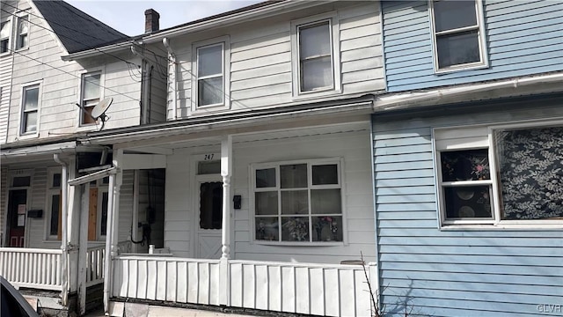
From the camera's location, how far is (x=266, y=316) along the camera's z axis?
5.89 m

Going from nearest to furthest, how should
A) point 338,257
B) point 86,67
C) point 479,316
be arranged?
point 479,316, point 338,257, point 86,67

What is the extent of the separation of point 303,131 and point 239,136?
1.19 meters

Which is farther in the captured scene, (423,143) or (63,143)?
(63,143)

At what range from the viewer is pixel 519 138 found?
198 inches

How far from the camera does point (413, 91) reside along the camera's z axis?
17.2 ft

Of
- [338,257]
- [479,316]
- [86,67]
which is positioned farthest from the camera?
[86,67]

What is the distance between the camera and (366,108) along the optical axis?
5.39m

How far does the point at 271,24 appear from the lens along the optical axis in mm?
7676

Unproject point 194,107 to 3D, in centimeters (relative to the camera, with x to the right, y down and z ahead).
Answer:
(-196, -114, 828)

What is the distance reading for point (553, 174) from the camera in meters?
4.83

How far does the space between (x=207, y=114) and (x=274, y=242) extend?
3.16 m

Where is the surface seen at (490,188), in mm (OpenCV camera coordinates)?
(2909, 423, 5094)

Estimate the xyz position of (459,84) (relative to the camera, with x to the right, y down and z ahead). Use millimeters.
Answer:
(2442, -1007, 5016)

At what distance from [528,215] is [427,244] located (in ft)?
4.36

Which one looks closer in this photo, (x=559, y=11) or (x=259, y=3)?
(x=559, y=11)

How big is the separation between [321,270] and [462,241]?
205 cm

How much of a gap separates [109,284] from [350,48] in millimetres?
6428

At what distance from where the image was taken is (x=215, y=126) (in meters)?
6.30

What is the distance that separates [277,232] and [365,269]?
2.46 m

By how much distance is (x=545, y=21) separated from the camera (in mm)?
5254

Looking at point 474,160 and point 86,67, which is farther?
point 86,67

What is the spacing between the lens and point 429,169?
529cm
